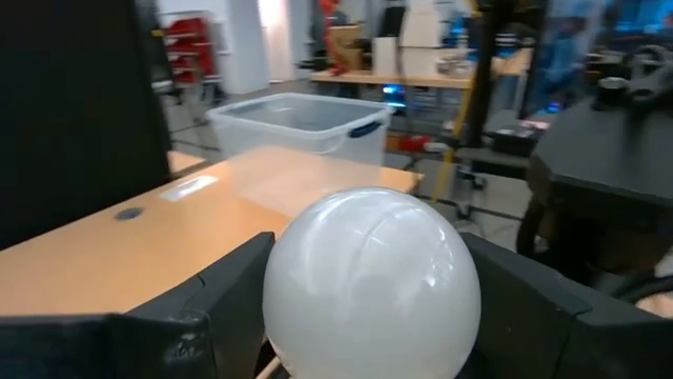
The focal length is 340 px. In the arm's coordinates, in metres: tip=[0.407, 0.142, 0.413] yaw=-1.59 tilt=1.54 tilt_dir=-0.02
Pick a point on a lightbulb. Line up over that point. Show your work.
Lightbulb: pixel (370, 283)
Spot straight below the gripper: (370, 252)
Offset right in the picture ≈ -0.002 m
Offset up in the picture ≈ -0.025 m
Picture right, in the arm's axes = (cos(yaw), sin(yaw)) = (cos(-1.59), sin(-1.59)) = (-0.019, -1.000)
Picture up, in the arm's axes = (-sin(yaw), cos(yaw)) = (1.000, -0.019)
Move = offset right × picture right + offset up × picture up = -0.002 × (-0.019, -1.000) + (-0.025) × (1.000, -0.019) = (-0.025, 0.002) m
New position = tip + move = (0.407, 0.142) + (-0.025, 0.002) = (0.382, 0.144) m
Distance to move = √((-0.025)² + 0.002²) = 0.025 m
Lined up already (within 0.02 m)? 0.025 ≥ 0.02, so no
